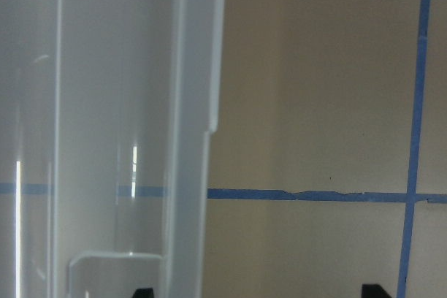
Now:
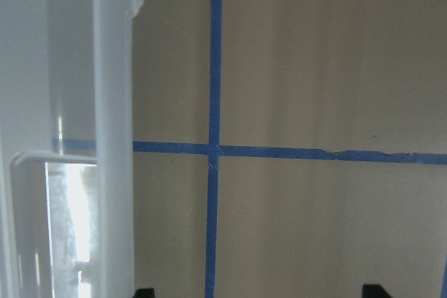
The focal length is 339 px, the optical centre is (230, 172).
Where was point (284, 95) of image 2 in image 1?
[248, 140]
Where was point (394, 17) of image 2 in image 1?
[344, 72]
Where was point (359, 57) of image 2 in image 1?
[315, 106]
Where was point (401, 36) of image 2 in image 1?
[351, 88]
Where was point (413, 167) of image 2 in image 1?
[365, 205]
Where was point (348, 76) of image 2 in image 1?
[305, 123]
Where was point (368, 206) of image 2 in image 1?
[327, 242]
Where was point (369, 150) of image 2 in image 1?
[326, 190]
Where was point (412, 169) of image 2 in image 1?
[364, 206]
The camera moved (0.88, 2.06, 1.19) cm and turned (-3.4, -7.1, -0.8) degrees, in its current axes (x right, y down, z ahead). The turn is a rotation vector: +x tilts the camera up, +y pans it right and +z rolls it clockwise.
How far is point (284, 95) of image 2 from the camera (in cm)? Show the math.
In image 1: (248, 140)
Lens distortion: small
Without the rotation = (248, 140) rotated by (3.4, 7.1, 0.8) degrees = (292, 119)
Parallax in y = 119 - 95 = 24 px
Pixels from centre = 119 - 172 = -53 px
Depth = (focal length · move down - pixels from centre · move ahead) / parallax = (339 · 2.06 - (-53) · 1.19) / 24 = (698.34 - (-63.07)) / 24 = 761.41 / 24 = 31.7 cm
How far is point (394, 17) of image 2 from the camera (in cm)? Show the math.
In image 1: (344, 72)
Lens distortion: small
Without the rotation = (344, 72) rotated by (3.4, 7.1, 0.8) degrees = (398, 46)
Parallax in y = 46 - 17 = 29 px
Pixels from centre = 46 - 172 = -126 px
Depth = (focal length · move down - pixels from centre · move ahead) / parallax = (339 · 2.06 - (-126) · 1.19) / 29 = (698.34 - (-149.94)) / 29 = 848.28 / 29 = 29.3 cm
